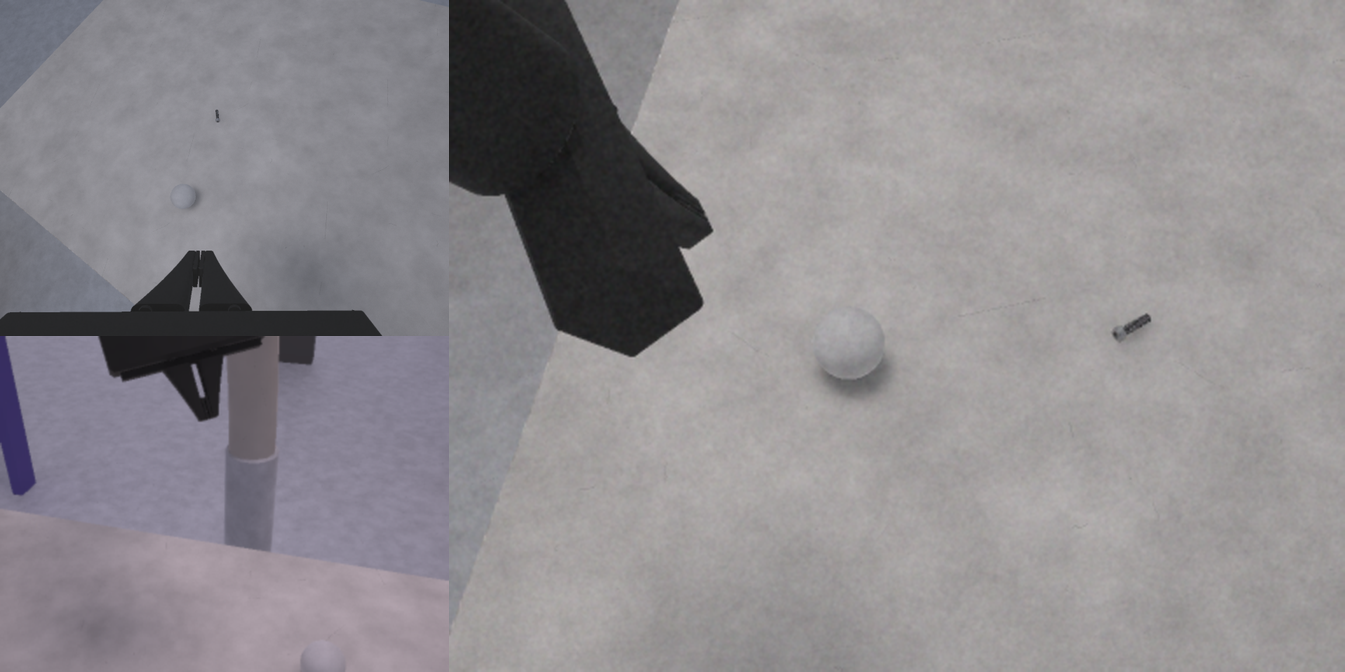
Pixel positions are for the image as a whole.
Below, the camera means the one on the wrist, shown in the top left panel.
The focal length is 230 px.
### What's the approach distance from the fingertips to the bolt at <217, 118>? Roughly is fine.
33 centimetres

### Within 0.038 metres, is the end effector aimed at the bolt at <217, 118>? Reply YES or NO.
NO

